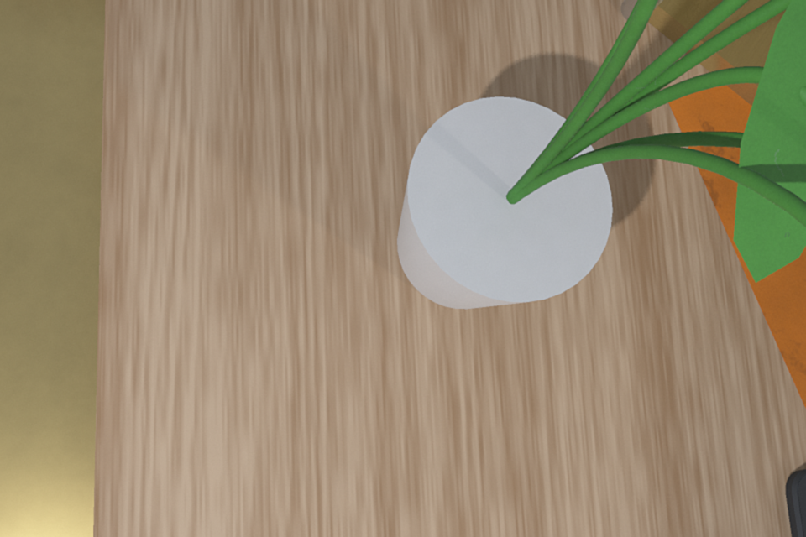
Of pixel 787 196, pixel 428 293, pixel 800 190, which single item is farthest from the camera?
pixel 428 293

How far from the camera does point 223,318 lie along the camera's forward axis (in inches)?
16.34

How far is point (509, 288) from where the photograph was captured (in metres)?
0.37

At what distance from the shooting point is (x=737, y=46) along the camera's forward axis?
1.596ft

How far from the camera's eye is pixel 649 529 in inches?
17.09

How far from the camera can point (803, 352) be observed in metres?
0.47

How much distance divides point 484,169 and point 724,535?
0.20 m

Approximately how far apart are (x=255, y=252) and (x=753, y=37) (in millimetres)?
265

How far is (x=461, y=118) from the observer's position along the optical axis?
1.246 feet

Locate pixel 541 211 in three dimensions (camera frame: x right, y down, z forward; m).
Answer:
(0.052, -0.021, 0.378)

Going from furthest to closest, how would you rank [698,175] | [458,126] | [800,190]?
[698,175] > [458,126] > [800,190]

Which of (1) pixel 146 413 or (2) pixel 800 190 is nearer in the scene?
(2) pixel 800 190

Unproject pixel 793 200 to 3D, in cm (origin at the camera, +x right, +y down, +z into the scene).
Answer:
(8.1, -1.4, 20.7)

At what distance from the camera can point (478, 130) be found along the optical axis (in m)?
0.38

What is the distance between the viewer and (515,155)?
0.38 meters

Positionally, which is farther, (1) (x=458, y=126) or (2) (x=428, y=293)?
(2) (x=428, y=293)

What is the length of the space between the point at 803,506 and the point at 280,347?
0.24m

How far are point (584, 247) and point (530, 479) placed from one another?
0.363ft

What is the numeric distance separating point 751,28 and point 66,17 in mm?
1236

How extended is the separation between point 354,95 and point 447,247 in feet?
0.39

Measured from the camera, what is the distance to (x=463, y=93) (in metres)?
0.46

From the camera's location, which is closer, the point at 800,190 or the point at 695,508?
the point at 800,190

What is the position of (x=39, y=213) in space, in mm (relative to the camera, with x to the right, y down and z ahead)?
(-459, -69, 1261)
